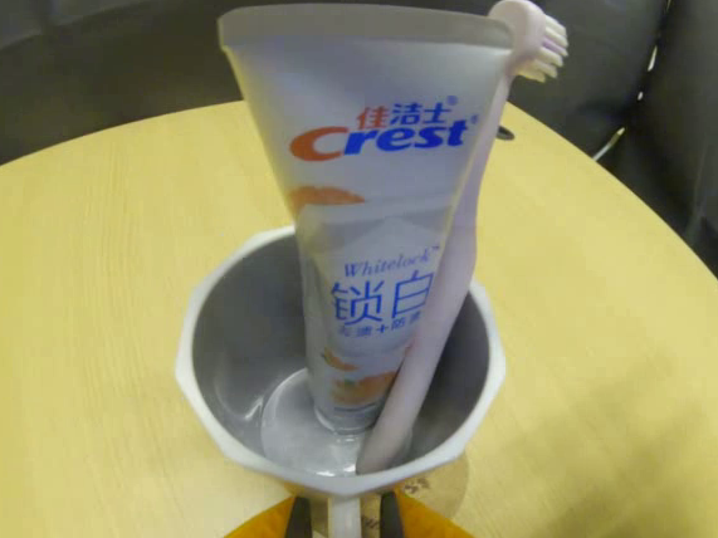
farther from camera (the spot at pixel [470, 493] vs the spot at pixel [619, 416]) = the spot at pixel [619, 416]
the spot at pixel [87, 416] vs the spot at pixel [638, 113] nearer camera = the spot at pixel [87, 416]
range the spot at pixel [45, 479] to the spot at pixel [470, 493] = 25.0 centimeters
how much farther the spot at pixel [89, 142] is than the spot at pixel [45, 479] = 25.8 centimeters
